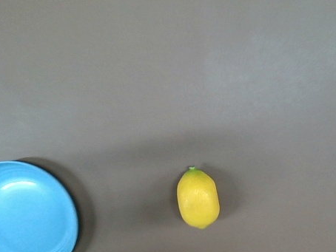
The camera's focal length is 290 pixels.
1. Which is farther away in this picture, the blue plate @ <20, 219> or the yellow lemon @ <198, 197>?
The blue plate sits farther back.
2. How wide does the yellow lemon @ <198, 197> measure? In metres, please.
It's about 0.057 metres across.
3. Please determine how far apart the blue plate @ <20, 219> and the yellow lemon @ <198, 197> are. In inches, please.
roughly 12.1 inches
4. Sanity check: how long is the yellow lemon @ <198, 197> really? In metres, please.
About 0.091 metres.
